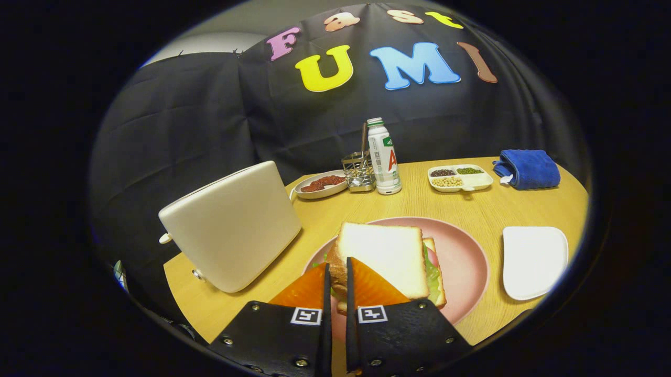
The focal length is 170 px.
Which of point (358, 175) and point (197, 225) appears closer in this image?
point (197, 225)

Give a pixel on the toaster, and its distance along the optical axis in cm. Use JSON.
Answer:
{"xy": [233, 225], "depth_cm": 20.6}

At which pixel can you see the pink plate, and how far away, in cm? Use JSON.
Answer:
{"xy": [464, 262], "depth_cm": 15.5}

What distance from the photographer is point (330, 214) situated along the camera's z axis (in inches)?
16.00

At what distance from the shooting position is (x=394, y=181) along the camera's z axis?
41.4cm

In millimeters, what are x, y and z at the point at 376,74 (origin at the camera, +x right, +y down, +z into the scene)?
(164, -640, 583)

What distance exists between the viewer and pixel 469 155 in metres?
0.57

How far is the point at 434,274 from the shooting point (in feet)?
0.41

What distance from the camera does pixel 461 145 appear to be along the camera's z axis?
1.873 ft

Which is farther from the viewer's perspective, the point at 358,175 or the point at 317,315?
the point at 358,175

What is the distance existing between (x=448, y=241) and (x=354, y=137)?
2.262ft

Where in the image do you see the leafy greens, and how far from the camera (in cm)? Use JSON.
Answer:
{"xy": [433, 273], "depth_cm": 12.8}

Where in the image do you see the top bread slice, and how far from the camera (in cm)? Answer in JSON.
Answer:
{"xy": [385, 256], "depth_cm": 14.4}

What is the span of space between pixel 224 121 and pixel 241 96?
29.2 cm

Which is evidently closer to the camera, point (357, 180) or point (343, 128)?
point (357, 180)

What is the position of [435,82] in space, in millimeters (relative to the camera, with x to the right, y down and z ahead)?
(410, -555, 490)

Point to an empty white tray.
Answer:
(533, 259)

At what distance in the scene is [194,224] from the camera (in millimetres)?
154

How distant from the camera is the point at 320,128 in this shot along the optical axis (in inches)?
31.95

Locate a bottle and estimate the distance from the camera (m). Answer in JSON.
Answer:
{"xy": [383, 157], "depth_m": 0.385}

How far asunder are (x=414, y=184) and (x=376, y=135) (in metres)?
0.19

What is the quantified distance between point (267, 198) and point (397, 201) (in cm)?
27.9

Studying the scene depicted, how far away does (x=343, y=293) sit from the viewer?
0.394 feet
